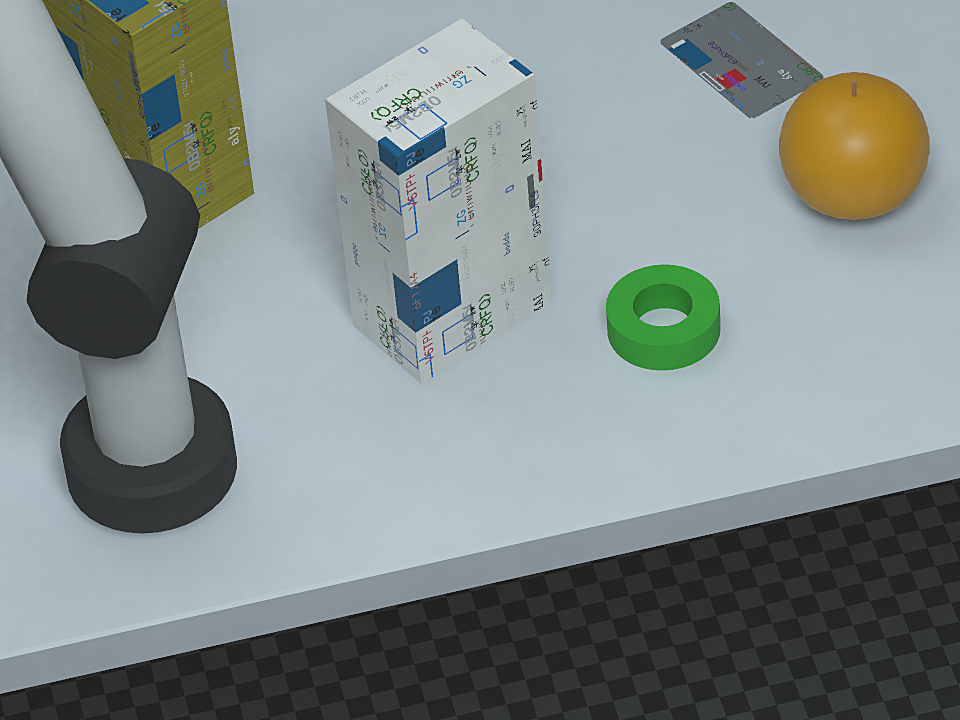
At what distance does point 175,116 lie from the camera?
7.522 ft

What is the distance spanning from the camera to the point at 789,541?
3.22 metres

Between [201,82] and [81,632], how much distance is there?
0.32m

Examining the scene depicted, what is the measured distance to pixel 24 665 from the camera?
2161 millimetres

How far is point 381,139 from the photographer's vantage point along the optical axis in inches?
84.73

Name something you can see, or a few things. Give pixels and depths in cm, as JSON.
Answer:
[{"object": "card", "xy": [741, 59], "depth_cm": 242.4}]

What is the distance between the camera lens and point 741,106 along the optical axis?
2.40 metres

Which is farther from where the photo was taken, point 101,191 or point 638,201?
point 638,201

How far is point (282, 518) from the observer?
2.21 meters

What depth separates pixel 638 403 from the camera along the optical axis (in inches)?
88.37

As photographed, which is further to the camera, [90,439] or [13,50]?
[90,439]

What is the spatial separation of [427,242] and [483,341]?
0.325 ft

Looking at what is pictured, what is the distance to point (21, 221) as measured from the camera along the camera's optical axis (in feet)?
7.78

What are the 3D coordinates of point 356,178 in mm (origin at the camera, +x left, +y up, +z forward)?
(64, 94, 2196)

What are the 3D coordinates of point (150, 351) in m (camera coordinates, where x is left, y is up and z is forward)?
(0.166, 0.004, 2.134)

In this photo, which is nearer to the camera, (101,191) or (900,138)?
(101,191)

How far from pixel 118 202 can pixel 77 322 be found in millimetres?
69

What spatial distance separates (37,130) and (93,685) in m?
1.19
